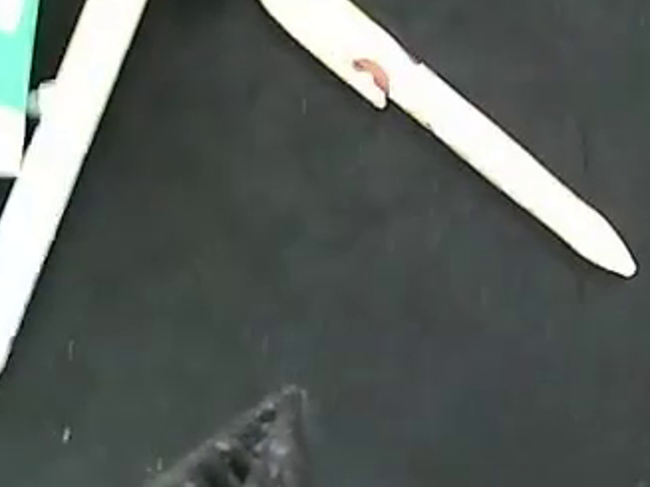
Tell me the distance from the viewpoint to the cream pen at x=428, y=104.
=> Around 243mm
What's the camera depth reading for the spot at x=535, y=154?
=> Around 253mm
For this image, determine the depth of the spot at x=493, y=171.
=> Around 245mm
Estimate depth: the spot at x=247, y=20.
=> Around 238mm
In this picture, how far from the camera is the spot at x=90, y=92?
=> Around 223mm
